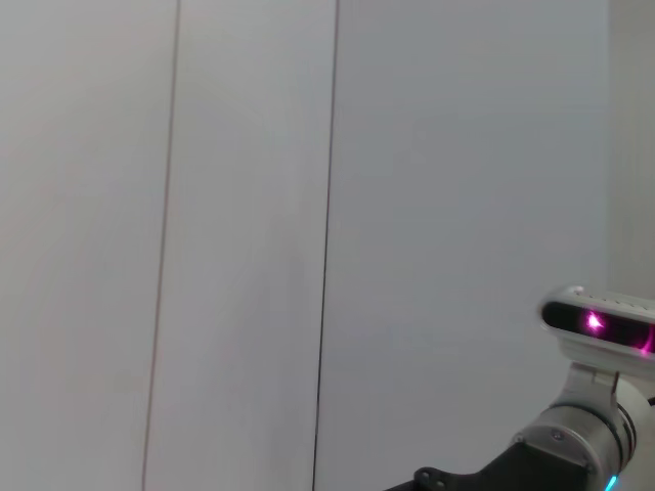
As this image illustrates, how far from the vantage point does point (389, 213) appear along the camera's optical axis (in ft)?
2.912

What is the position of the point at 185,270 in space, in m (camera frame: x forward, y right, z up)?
(0.605, -0.131, -0.022)

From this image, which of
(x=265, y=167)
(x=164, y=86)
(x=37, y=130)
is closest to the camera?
(x=37, y=130)

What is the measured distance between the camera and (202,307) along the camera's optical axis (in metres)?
0.634

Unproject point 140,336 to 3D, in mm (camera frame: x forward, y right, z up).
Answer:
(548, -157, -77)

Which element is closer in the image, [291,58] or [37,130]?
[37,130]

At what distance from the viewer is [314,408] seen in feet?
2.955

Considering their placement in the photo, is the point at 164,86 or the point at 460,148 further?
the point at 460,148

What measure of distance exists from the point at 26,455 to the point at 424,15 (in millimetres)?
733

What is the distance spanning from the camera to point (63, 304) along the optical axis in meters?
0.465

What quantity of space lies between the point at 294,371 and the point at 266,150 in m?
0.299

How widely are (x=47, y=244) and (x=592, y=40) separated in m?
0.715

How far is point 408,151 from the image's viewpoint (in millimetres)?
882

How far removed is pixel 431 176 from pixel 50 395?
58.1 centimetres

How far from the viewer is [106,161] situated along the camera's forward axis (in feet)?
1.638

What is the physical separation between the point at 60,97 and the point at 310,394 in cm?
56.7

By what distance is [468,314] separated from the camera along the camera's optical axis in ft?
2.796

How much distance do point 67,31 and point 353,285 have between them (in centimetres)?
54.4

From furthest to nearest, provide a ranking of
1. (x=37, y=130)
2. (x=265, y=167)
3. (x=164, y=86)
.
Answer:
(x=265, y=167), (x=164, y=86), (x=37, y=130)

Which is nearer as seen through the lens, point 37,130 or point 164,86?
point 37,130

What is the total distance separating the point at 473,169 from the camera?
85.6 centimetres

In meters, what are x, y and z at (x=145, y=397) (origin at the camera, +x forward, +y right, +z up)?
(0.558, -0.155, -0.133)

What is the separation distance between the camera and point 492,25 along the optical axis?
85.3 cm
